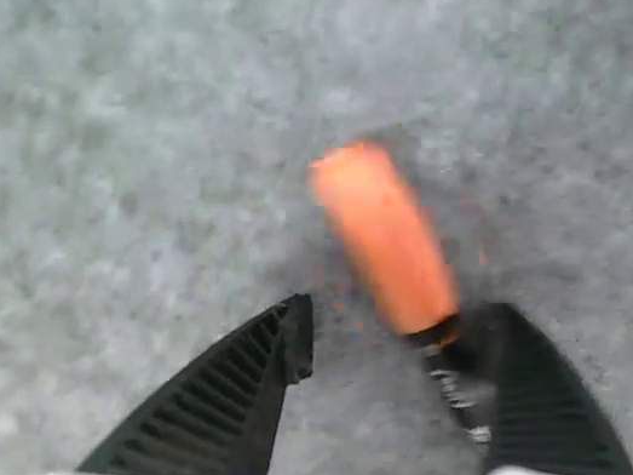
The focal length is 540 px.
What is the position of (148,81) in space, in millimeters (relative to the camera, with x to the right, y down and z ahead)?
(-32, -30, 107)

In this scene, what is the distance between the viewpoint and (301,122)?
0.11 metres

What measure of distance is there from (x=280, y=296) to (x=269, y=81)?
45 mm

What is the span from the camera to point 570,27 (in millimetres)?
108

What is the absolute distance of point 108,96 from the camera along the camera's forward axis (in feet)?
0.35

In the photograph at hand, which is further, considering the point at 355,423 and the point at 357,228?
the point at 355,423

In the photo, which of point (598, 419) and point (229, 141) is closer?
point (598, 419)

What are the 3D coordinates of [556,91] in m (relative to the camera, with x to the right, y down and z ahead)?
(0.050, -0.030, 0.111)

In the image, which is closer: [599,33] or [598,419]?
[598,419]

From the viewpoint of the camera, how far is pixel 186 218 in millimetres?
114

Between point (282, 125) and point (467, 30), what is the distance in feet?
0.14

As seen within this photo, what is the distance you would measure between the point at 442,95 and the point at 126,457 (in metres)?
0.09

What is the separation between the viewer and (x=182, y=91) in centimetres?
10.8

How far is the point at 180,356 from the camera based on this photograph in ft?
0.40

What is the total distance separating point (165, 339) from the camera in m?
0.12

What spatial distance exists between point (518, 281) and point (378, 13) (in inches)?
2.55

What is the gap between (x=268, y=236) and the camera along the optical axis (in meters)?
0.12

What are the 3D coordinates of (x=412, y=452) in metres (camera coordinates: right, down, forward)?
(0.023, 0.051, 0.130)

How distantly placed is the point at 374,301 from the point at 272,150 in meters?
0.04

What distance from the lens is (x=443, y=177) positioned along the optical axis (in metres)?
0.11

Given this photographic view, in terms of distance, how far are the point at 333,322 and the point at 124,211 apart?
0.05m
